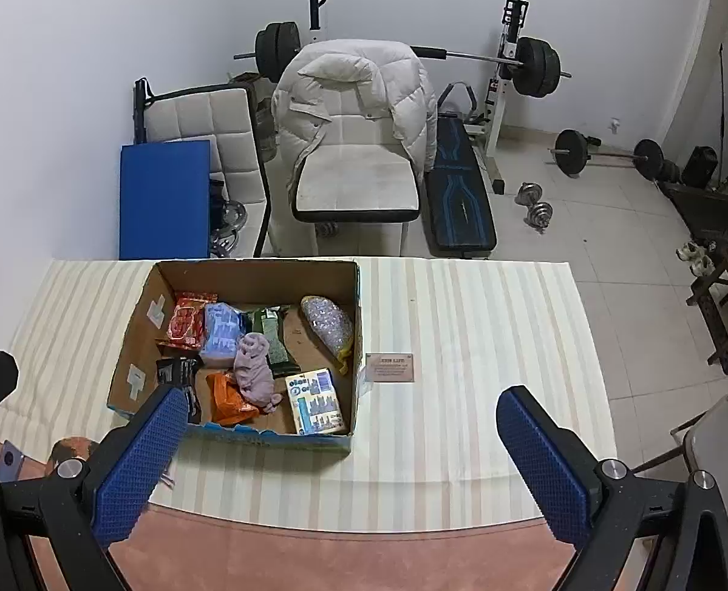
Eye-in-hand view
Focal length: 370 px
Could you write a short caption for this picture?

A robot's gripper hovers over a striped tablecloth in a room with exercise equipment.

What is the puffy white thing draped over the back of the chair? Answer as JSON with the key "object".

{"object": "jacket"}

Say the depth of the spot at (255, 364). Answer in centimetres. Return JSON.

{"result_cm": 47.5}

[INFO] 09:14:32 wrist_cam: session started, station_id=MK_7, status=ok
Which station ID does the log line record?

The log line records the station ID as MK_7.

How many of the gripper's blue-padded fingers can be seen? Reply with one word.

Two

